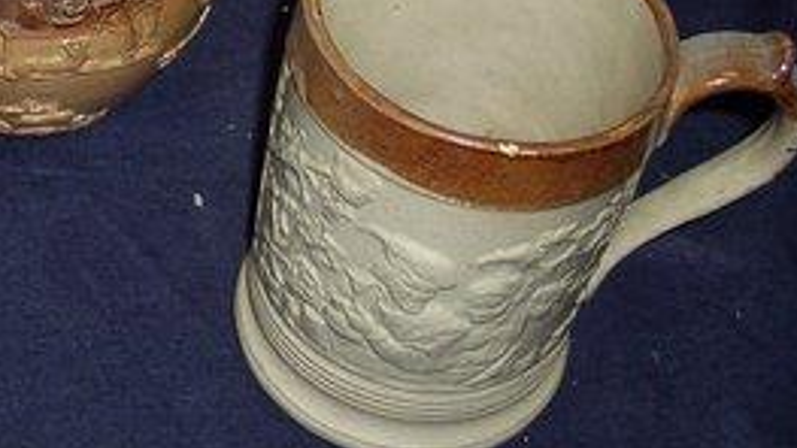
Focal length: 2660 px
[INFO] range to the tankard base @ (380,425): 0.770 meters
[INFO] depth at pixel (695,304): 0.822 meters
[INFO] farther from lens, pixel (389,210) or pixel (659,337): pixel (659,337)
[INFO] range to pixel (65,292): 0.814 meters
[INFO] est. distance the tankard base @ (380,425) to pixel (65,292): 0.106 meters
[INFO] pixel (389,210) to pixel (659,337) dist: 0.159 meters
